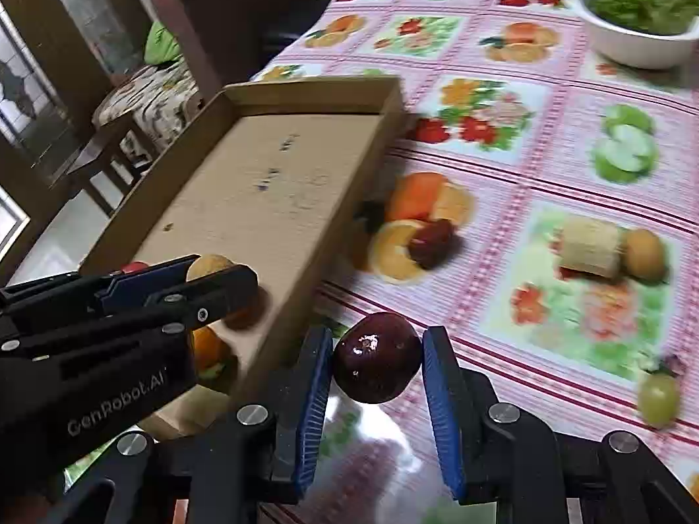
- Which side of the frame, left or right, is free of the green grape @ (656, 396)?
- left
- To make 'the dark red plum is ___ the camera than the date' false, which would you put in the blank, farther from or closer to?
- farther from
- Which way would a fan aimed from the green grape @ (656, 396) at the dark red plum push the air, left or right as seen by the camera?
- left
- Sweeping your gaze up the frame from its lower edge, which would you notice first, the green grape @ (656, 396) or the date?
- the green grape
